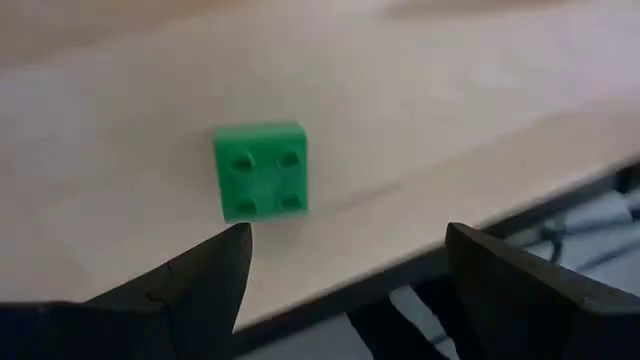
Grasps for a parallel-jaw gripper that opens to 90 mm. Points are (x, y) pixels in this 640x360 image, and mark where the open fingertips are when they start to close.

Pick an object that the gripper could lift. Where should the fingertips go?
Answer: [[188, 172], [321, 159]]

